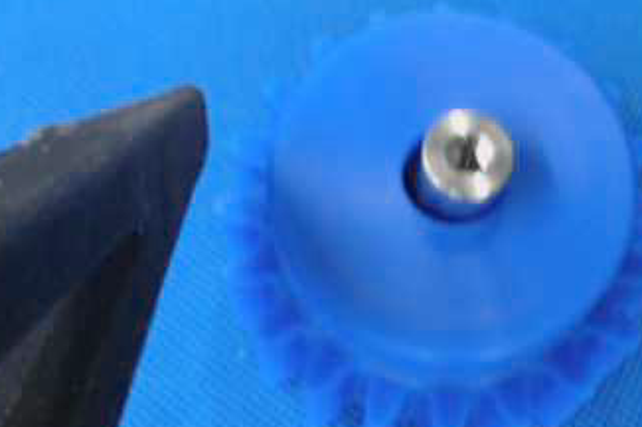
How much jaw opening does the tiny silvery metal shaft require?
1.1 cm
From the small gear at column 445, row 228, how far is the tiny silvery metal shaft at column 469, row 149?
1.1 cm
